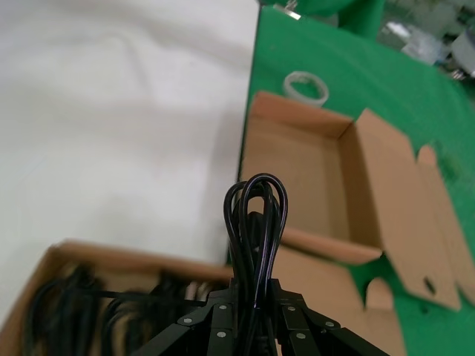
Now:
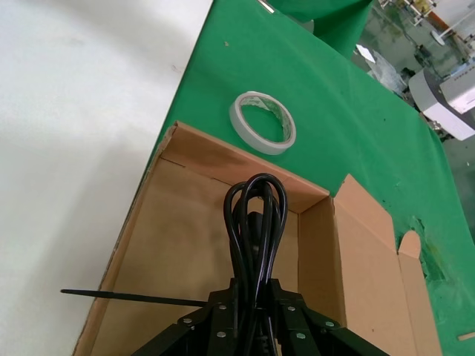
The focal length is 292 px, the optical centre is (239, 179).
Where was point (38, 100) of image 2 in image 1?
[187, 93]
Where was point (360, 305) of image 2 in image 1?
[381, 176]
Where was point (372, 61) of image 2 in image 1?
[407, 35]
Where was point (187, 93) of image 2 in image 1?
[255, 79]
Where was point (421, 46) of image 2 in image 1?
[463, 7]
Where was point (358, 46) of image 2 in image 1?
[389, 24]
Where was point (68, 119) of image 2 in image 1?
[202, 100]
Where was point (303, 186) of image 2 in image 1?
[335, 116]
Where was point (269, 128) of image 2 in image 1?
[310, 92]
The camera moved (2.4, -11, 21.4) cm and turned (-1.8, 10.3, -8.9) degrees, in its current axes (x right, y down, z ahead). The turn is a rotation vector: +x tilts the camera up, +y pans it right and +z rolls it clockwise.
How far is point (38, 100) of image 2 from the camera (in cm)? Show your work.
Match in image 1: (187, 93)
Lens distortion: small
With the camera's turn undone = (187, 93) rotated by (1.8, -10.3, 8.9) degrees = (146, 67)
Shift in x = 146 − 38 = 108 px
Pixels from centre = 146 − 239 = -93 px
Depth = (focal length × move right − pixels from centre × move ahead) / shift = (292 × 2.4 − (-93) × 21.4) / 108 = (700.8 − (-1990.2)) / 108 = 2691 / 108 = 24.9 cm
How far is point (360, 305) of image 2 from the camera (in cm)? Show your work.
Match in image 1: (381, 176)
Lens distortion: small
With the camera's turn undone = (381, 176) rotated by (1.8, -10.3, 8.9) degrees = (320, 184)
Shift in y = 184 − 305 = -121 px
Pixels from centre = 184 − 179 = 5 px
Depth = (focal length × move down − pixels from centre × move ahead) / shift = (292 × (-11) − 5 × 21.4) / (-121) = (-3212 − 107) / (-121) = -3319 / (-121) = 27.4 cm
